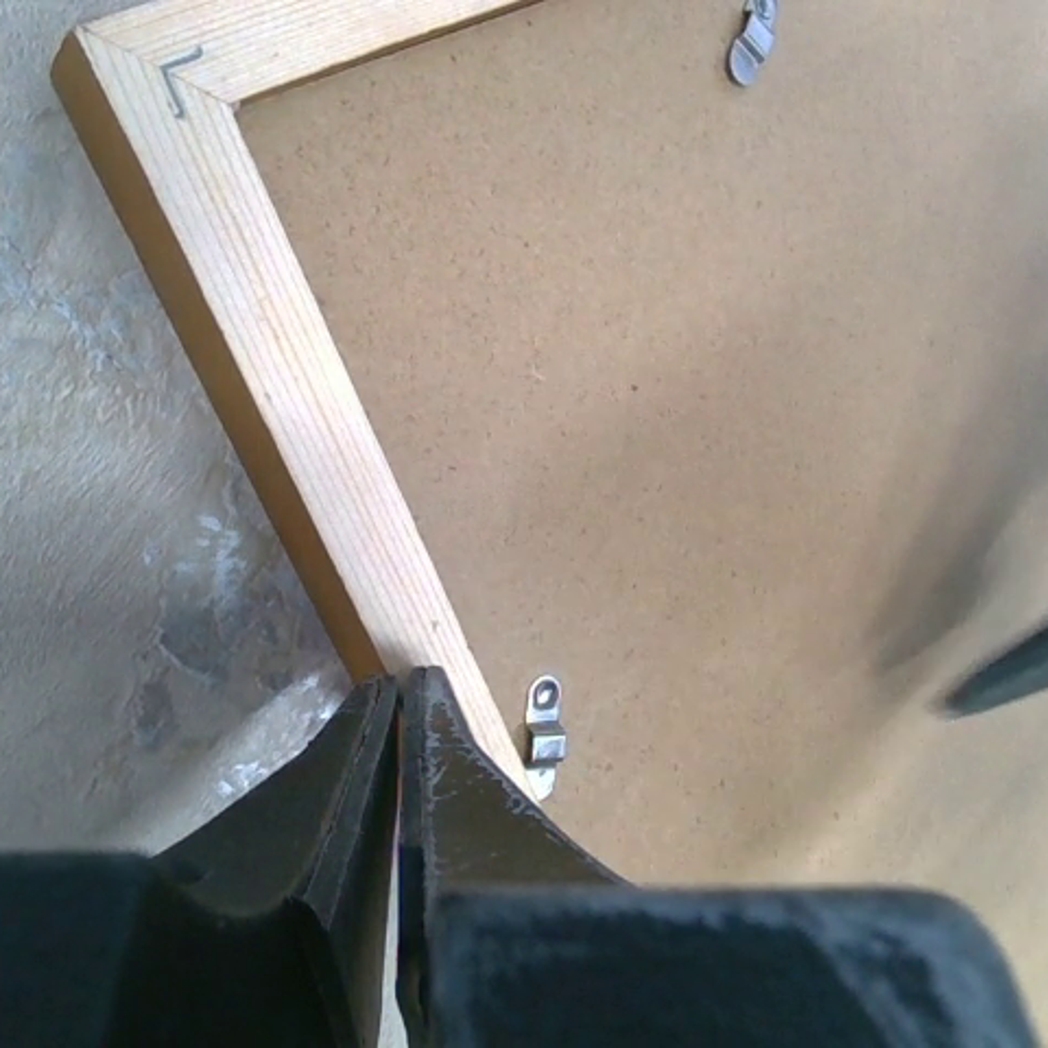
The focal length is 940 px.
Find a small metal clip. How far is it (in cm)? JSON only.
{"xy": [544, 725], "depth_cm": 17.7}
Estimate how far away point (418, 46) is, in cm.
15.4
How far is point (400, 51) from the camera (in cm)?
15.2
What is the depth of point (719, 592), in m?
0.201
